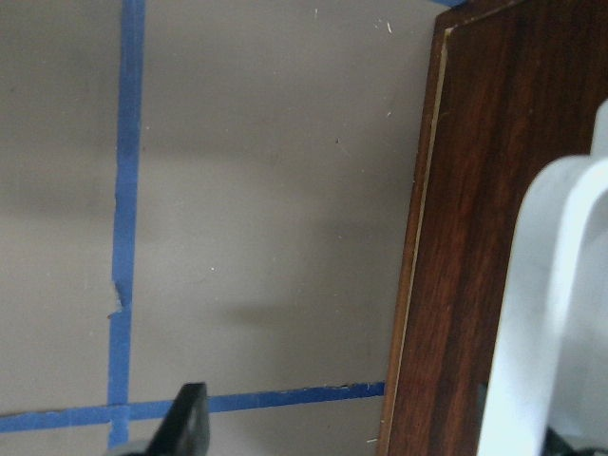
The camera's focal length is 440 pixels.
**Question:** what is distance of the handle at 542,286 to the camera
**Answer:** 124 mm.

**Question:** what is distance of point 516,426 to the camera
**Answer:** 118 mm.

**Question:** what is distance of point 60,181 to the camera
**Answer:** 205 mm.

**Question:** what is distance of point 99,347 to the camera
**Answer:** 222 mm.

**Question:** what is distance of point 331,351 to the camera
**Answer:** 270 mm.

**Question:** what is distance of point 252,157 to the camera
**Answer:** 235 mm.

